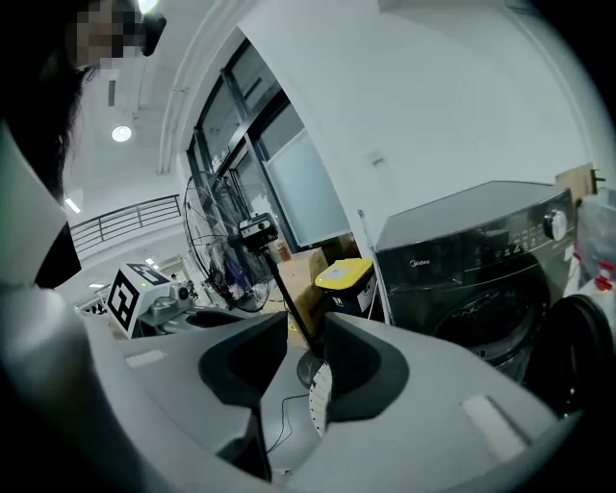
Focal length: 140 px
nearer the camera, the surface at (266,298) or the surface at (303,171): surface at (266,298)
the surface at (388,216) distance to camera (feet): 3.1
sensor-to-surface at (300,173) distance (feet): 5.2
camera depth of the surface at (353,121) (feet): 2.7
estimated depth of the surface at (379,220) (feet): 3.2
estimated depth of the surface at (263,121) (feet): 5.2
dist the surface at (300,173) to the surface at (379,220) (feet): 3.4
